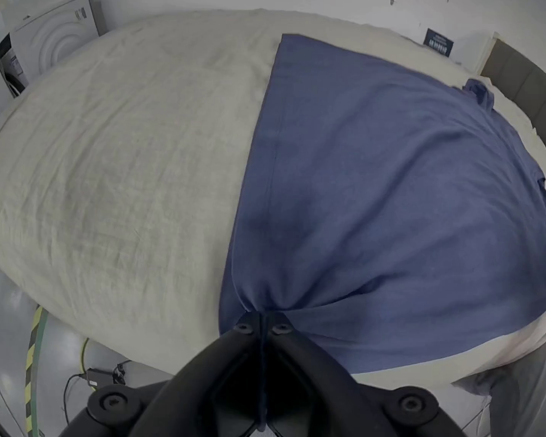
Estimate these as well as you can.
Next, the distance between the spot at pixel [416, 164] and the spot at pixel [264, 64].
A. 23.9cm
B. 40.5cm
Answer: A
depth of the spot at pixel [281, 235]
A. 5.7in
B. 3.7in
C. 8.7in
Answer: A
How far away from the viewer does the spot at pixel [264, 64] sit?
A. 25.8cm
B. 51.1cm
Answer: A
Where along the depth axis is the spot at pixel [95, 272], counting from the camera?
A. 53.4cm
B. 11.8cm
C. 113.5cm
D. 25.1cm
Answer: B
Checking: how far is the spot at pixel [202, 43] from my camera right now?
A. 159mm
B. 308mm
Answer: B
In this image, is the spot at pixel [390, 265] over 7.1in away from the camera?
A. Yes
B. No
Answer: B
